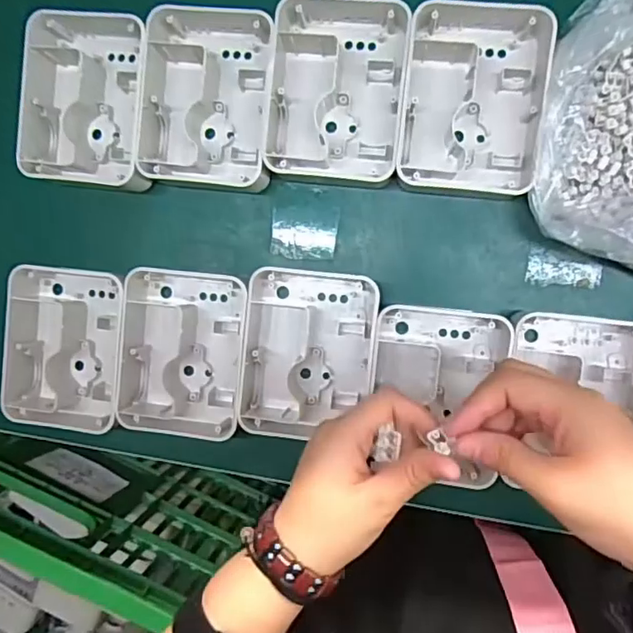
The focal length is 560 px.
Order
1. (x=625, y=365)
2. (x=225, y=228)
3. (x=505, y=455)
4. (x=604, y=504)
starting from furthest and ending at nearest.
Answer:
(x=225, y=228) → (x=625, y=365) → (x=505, y=455) → (x=604, y=504)

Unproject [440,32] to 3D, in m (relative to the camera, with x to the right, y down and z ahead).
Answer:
(0.093, -0.213, 0.421)

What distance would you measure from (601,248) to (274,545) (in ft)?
0.908

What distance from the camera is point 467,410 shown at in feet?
0.916

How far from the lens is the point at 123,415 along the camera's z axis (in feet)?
1.458

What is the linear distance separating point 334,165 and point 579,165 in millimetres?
177

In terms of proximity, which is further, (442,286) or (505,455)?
(442,286)

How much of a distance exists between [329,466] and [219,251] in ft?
0.817

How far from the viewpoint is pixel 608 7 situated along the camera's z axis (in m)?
0.354

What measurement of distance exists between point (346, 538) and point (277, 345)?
0.200 m

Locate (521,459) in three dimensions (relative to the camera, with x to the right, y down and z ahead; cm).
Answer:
(9.6, 6.7, 26.4)

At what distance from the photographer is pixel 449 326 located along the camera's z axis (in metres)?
0.440

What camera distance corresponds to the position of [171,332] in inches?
18.80

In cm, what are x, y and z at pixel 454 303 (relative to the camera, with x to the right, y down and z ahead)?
(10.8, -1.0, 44.3)

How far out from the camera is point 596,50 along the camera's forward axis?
0.354 metres

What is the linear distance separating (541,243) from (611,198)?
2.26 inches

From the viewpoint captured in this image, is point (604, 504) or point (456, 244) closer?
point (604, 504)

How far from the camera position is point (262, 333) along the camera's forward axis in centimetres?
45.9

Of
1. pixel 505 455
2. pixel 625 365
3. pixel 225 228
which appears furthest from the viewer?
pixel 225 228

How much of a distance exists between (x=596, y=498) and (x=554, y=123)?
25.5 centimetres

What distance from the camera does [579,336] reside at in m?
0.428

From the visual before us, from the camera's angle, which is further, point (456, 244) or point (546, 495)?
point (456, 244)

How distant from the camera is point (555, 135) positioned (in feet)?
1.252
